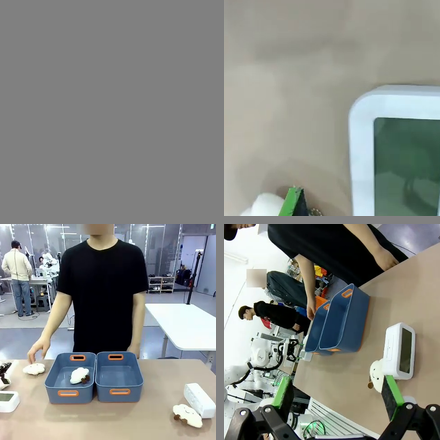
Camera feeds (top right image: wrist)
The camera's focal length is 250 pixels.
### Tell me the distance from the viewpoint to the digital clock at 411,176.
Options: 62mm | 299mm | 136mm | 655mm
136mm

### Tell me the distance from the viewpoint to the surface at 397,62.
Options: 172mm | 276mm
172mm

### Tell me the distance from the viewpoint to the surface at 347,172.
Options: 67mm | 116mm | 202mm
202mm

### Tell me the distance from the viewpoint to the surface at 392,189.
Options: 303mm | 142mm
142mm

